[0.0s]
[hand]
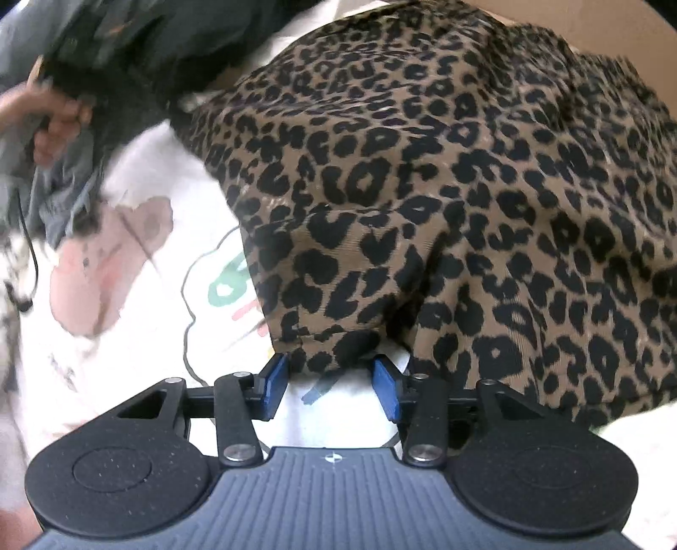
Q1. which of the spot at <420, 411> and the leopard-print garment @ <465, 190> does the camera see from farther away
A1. The leopard-print garment @ <465, 190>.

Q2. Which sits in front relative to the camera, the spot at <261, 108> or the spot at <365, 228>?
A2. The spot at <365, 228>.

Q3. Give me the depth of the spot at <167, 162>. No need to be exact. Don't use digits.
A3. Two hundred eighty-eight millimetres.

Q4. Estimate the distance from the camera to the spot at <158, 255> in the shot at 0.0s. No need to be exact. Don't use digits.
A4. Two hundred thirty-seven millimetres.

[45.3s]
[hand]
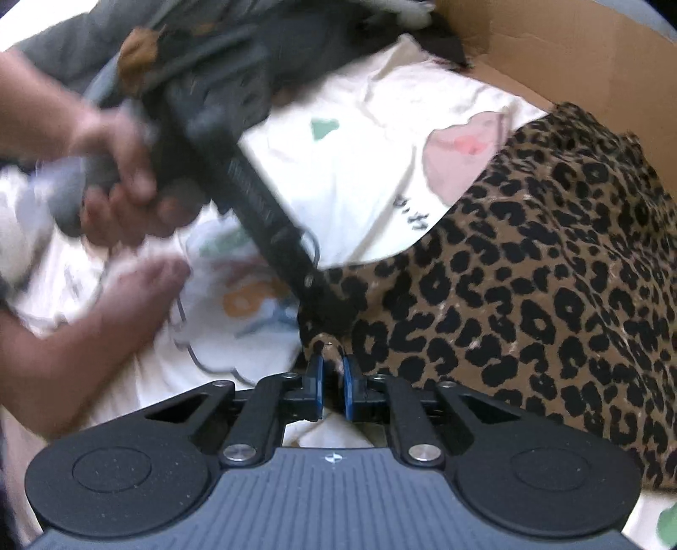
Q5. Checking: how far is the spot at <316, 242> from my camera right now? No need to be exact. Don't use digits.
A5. Two hundred sixty-one millimetres.

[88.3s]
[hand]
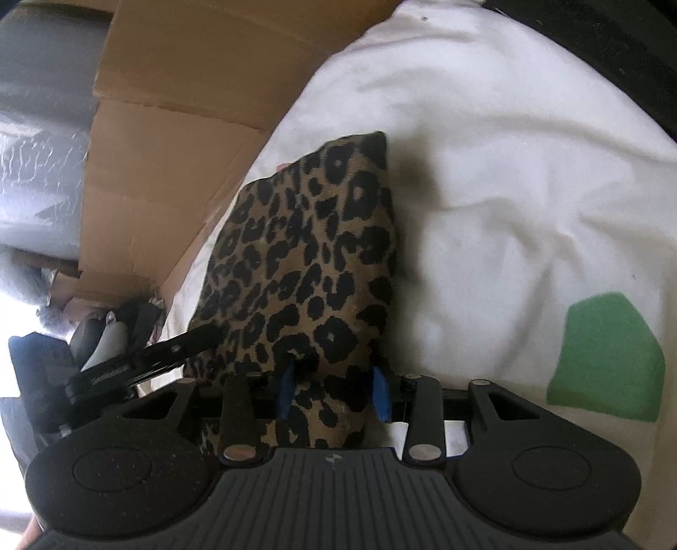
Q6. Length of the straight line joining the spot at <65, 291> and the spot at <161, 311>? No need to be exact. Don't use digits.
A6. Two hundred seventy-four millimetres.

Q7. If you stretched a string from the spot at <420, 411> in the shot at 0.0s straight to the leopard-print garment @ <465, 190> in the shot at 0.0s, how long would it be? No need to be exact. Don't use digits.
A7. One hundred twenty-nine millimetres.

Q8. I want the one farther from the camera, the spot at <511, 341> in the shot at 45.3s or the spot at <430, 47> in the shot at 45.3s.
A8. The spot at <430, 47> in the shot at 45.3s.

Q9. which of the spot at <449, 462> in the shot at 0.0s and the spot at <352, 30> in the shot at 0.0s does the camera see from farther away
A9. The spot at <352, 30> in the shot at 0.0s.

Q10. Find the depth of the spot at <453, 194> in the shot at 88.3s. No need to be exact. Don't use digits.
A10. One hundred seventeen millimetres.

